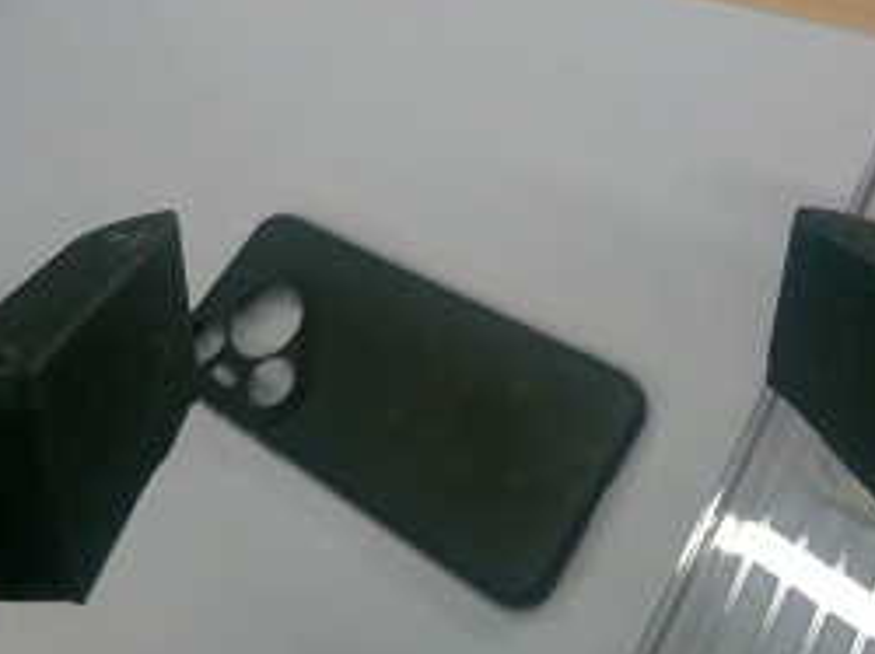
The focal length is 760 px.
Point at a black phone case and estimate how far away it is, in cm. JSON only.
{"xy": [453, 417], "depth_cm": 24.0}
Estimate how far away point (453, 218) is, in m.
0.289
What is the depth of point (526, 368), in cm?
24.1
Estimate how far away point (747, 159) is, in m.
0.265
